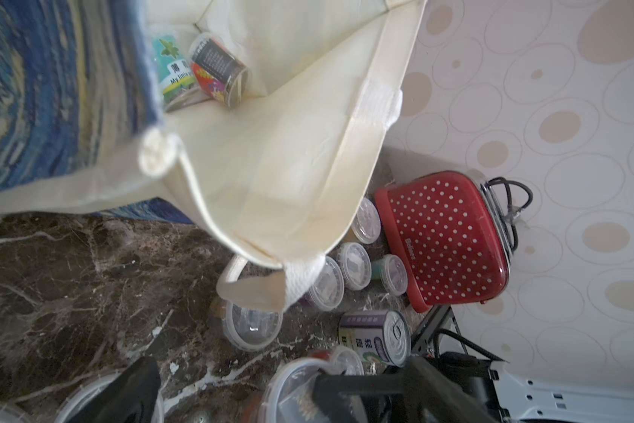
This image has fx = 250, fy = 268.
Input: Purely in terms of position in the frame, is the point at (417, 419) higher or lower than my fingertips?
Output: lower
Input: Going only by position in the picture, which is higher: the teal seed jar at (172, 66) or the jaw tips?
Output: the teal seed jar at (172, 66)
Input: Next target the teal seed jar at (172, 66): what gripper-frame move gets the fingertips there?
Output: left by 0.119 meters, up by 0.109 meters and forward by 0.262 meters
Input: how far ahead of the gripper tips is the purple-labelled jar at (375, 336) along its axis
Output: about 0.197 meters
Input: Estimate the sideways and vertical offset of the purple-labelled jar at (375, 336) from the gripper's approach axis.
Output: right by 0.138 meters and down by 0.211 meters
